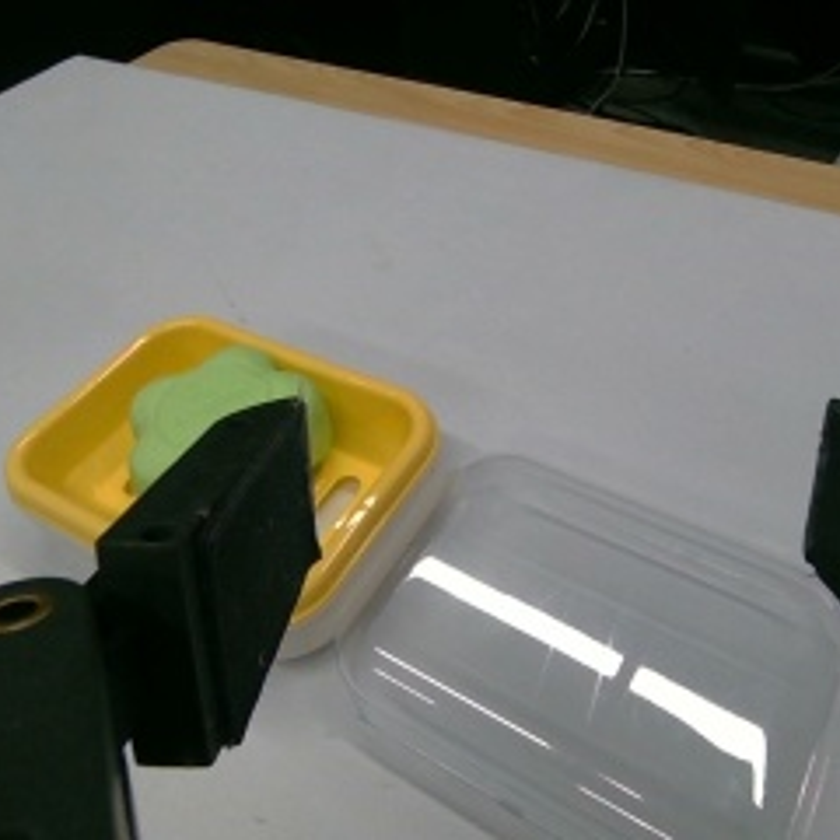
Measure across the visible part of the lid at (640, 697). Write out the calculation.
Physical span ≈ 13.2 cm
Edge pixels: (389, 596), (818, 769)
Span in the image = √((818 - 389)² + (769 - 596)²) = 463 px
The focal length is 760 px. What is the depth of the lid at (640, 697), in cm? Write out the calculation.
Depth = focal length · physical span / span in the image = 760 · 13.2 / 463 = 21.7 cm
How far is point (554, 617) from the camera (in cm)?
23.5
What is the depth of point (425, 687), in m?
0.224
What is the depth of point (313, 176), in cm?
42.1
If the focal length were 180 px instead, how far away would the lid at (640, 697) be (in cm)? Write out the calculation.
Depth = focal length · physical span / span in the image = 180 · 13.2 / 463 = 5.1 cm
